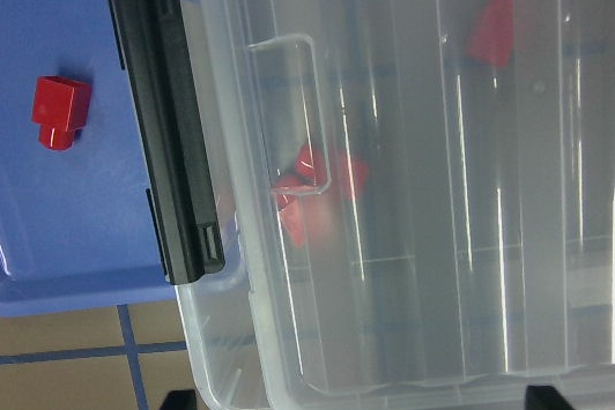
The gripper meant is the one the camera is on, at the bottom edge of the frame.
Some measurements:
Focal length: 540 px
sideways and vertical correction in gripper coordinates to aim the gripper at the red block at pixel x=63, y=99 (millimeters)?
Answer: 214 millimeters to the left and 111 millimeters up.
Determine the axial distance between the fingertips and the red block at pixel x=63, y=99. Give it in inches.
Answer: 10.8 inches.
